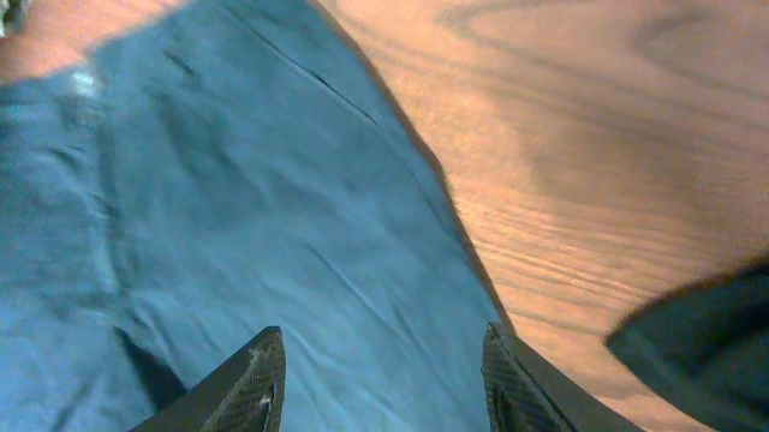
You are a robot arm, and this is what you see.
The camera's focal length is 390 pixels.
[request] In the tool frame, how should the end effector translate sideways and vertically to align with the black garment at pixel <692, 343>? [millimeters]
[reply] To center the black garment at pixel <692, 343> on the tool axis, the gripper moves 190 millimeters right and 99 millimeters down.
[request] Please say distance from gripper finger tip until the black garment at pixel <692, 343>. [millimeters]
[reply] The fingertips are 242 millimeters from the black garment at pixel <692, 343>.
